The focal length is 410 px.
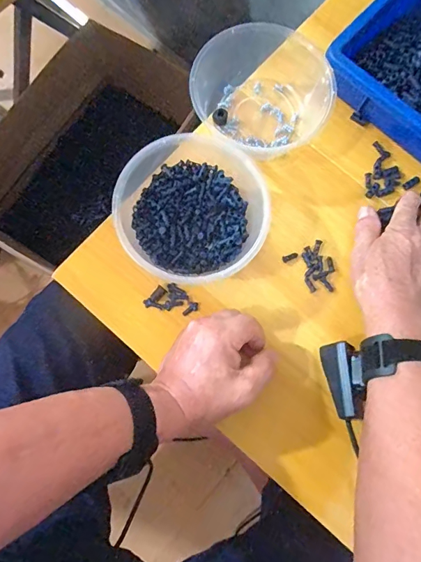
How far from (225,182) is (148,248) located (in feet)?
0.340

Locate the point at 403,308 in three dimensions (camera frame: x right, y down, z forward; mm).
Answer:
(164, 23, 345)

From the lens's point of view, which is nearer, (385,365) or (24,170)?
(385,365)

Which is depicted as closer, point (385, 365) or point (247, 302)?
point (385, 365)

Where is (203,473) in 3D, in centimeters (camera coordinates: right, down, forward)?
(-1.5, 39.8, 84.4)

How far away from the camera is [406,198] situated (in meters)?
0.421

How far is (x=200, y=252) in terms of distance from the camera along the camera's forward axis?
0.408 metres

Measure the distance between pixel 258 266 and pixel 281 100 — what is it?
7.58 inches

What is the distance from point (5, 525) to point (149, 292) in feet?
0.750

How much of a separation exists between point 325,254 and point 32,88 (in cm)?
71.1

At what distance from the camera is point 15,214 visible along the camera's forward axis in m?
0.957

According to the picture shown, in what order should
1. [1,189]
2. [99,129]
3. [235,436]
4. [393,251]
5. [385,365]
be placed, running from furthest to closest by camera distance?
[99,129], [1,189], [235,436], [393,251], [385,365]

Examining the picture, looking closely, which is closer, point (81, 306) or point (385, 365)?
point (385, 365)

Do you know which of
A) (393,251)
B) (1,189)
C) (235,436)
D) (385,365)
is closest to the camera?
(385,365)

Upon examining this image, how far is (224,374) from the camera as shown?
33.9 cm

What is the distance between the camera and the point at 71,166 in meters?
1.007

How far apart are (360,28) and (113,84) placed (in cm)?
68.5

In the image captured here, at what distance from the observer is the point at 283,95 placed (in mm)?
457

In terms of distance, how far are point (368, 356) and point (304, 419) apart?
0.342ft

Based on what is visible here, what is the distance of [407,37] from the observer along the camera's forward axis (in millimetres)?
449

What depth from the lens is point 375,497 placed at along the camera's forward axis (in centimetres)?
26.9

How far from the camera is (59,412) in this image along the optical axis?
0.268 metres

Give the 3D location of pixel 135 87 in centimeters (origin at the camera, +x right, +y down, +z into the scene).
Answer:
(-18.2, -47.0, 98.9)
